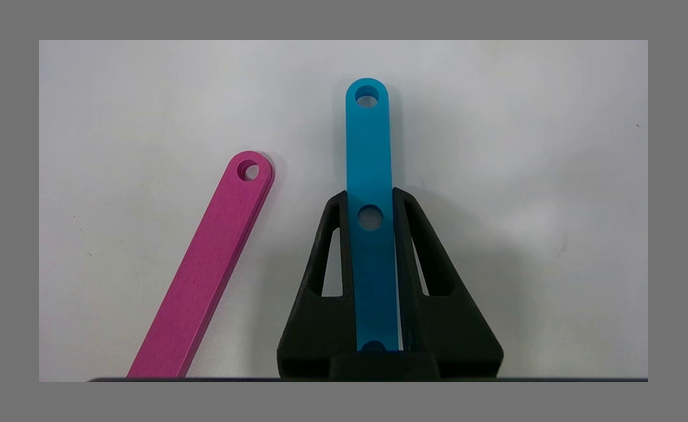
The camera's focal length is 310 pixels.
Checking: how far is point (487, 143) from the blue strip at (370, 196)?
~6 cm

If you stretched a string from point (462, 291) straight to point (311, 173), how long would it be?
~8 cm

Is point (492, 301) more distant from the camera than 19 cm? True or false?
false

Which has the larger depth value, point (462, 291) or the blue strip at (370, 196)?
the blue strip at (370, 196)

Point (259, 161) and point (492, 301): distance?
~11 cm

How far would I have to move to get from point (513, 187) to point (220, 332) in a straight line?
~13 cm

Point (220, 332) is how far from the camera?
~12 cm

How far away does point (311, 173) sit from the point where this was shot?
~13 cm

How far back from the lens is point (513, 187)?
~13 cm

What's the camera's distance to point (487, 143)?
~13 cm

